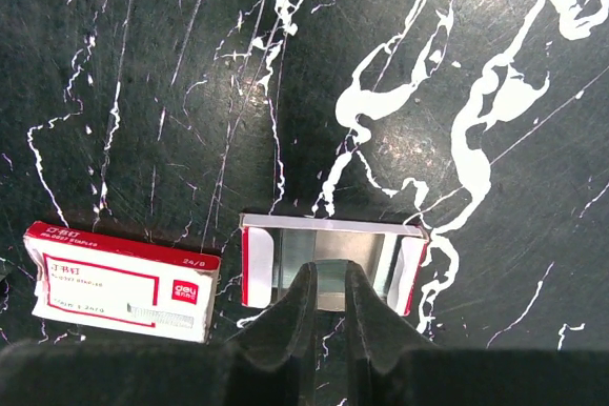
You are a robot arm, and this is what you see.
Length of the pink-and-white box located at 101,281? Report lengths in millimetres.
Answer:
64 mm
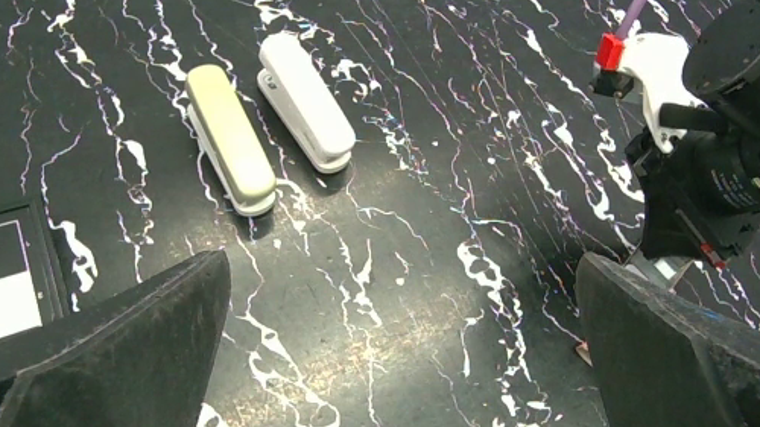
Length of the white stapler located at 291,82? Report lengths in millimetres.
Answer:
110 mm
